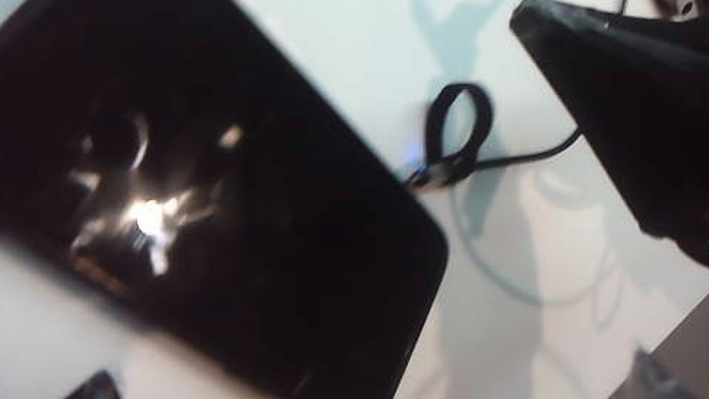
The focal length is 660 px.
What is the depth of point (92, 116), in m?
0.150
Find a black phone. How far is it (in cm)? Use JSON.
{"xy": [142, 141], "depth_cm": 16.0}
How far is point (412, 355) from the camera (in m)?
0.261
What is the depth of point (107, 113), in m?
0.153
